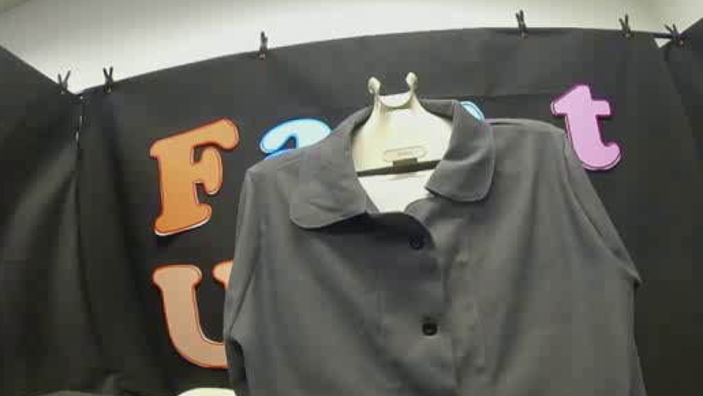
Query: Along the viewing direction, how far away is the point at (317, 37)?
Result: 144.8 centimeters
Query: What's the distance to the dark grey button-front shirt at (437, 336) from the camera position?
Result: 42.5 centimeters
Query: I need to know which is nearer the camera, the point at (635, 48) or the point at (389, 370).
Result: The point at (389, 370)
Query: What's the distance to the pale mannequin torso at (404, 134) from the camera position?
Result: 55.7 centimeters
